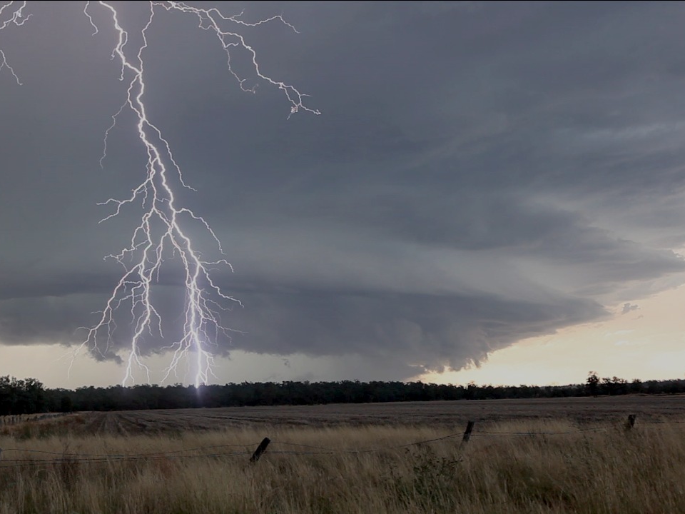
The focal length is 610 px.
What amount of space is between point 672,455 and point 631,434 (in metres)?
3.02

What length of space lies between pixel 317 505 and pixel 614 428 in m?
8.98

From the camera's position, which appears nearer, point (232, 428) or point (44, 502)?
point (44, 502)

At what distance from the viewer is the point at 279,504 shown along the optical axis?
8.07 metres

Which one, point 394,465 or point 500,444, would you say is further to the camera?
point 500,444

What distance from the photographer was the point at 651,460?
31.6 feet

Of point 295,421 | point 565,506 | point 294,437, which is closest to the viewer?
point 565,506

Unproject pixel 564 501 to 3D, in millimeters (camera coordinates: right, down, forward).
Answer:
(2864, 3188, 8163)

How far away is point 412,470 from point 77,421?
53.9 metres

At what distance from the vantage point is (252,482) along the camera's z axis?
346 inches

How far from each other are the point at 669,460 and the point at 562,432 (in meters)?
4.24

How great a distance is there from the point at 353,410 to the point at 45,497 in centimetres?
7094

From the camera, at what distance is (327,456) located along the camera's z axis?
493 inches

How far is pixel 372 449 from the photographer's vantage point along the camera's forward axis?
536 inches

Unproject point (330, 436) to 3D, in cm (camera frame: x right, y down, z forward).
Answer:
(-41, 571, 1938)

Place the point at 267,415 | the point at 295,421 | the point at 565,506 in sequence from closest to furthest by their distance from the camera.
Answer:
1. the point at 565,506
2. the point at 295,421
3. the point at 267,415

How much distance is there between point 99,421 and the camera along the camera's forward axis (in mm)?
56843

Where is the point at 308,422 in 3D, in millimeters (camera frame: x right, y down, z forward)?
(-2306, 11135, 40921)

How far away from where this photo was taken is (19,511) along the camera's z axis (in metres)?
7.98

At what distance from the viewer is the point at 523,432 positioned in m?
15.7

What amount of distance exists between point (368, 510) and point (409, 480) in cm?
208

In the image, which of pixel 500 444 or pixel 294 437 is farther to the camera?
pixel 294 437

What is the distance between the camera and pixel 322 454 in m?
12.8
